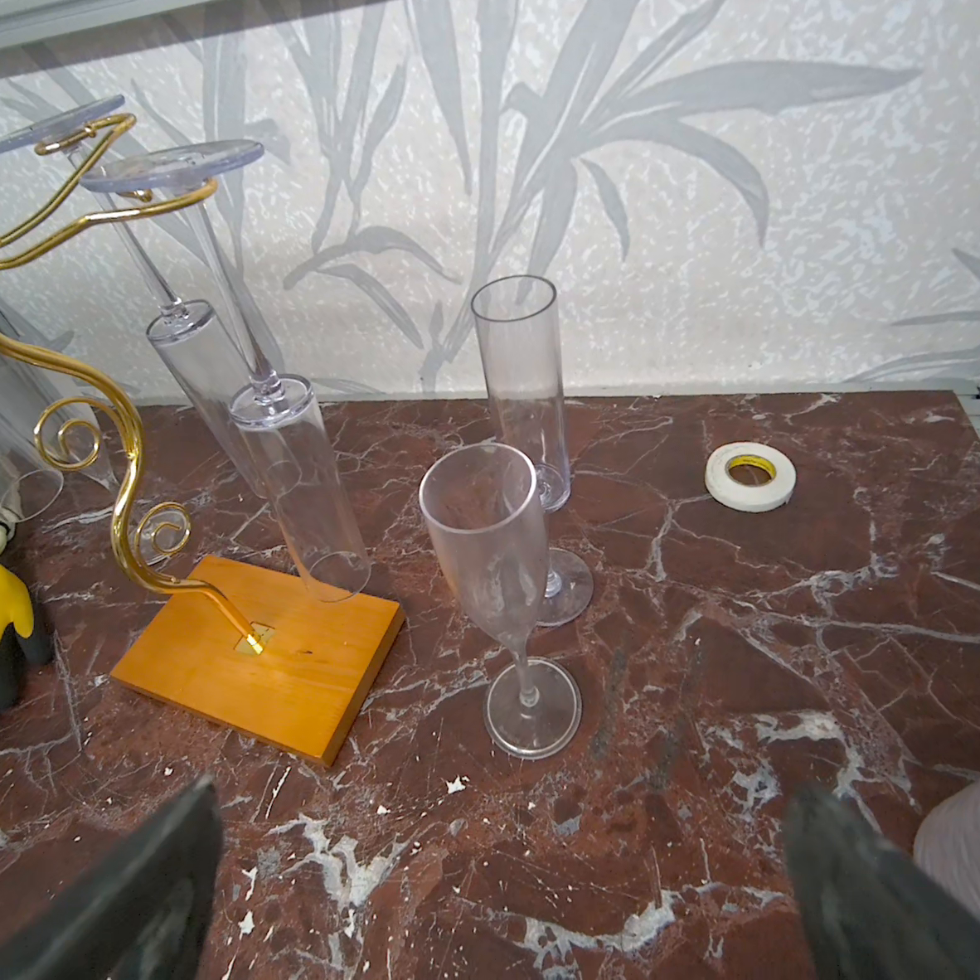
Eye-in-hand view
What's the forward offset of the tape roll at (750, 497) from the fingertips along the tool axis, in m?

0.365 meters

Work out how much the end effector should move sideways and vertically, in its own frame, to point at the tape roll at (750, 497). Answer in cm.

right: 21.4 centimeters, down: 13.5 centimeters

